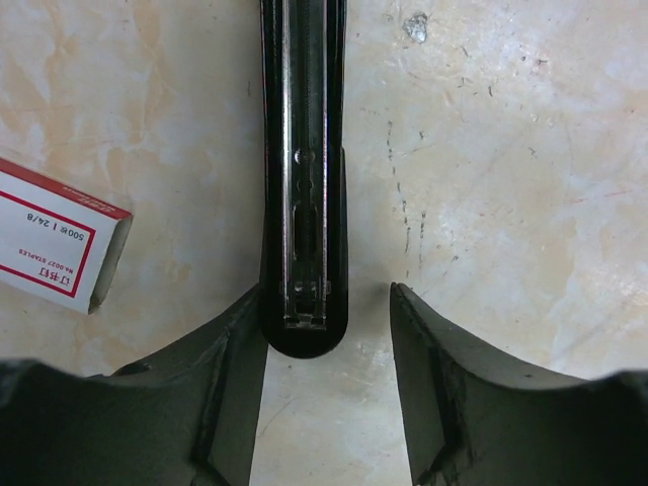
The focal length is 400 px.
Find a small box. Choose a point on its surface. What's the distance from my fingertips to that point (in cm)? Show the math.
Where the fingertips would meet: pixel (331, 294), depth ≈ 14.9 cm
Small box: pixel (62, 235), depth ≈ 13.4 cm
Forward = object depth - fingertip depth = 13.4 - 14.9 = -1.5 cm
Right of the fingertips ≈ -9.2 cm
Down from the fingertips ≈ -2.2 cm
Straight-line distance = √(forward² + right² + down²) = √((-1.5)² + (-9.2)² + (-2.2)²) = 9.6 cm
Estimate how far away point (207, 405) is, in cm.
7.9
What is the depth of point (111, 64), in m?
0.14
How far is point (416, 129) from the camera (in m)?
0.14
